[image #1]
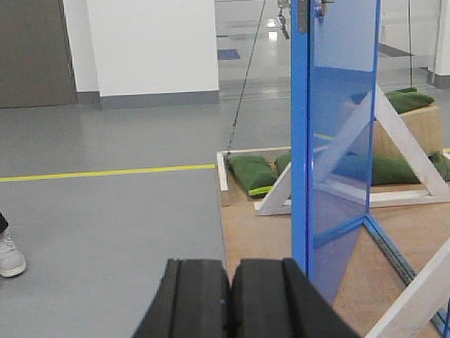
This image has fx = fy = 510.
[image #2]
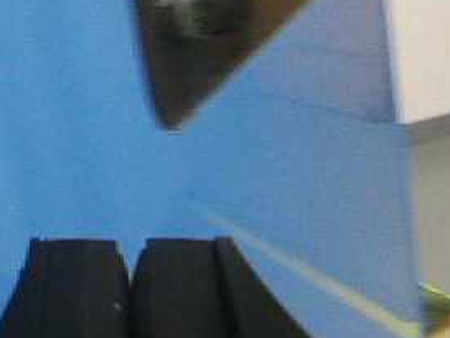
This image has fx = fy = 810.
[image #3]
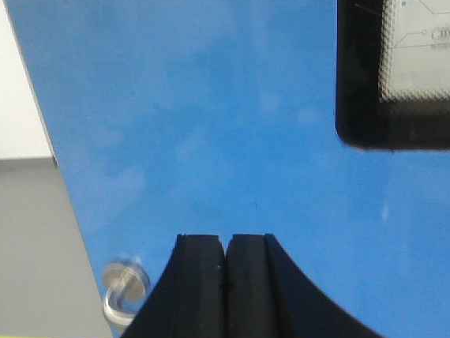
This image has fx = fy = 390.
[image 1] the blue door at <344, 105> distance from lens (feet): 5
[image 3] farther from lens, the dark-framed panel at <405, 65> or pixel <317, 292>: dark-framed panel at <405, 65>
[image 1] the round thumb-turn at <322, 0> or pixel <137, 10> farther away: pixel <137, 10>
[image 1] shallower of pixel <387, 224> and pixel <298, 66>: pixel <298, 66>
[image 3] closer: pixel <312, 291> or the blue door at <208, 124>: pixel <312, 291>
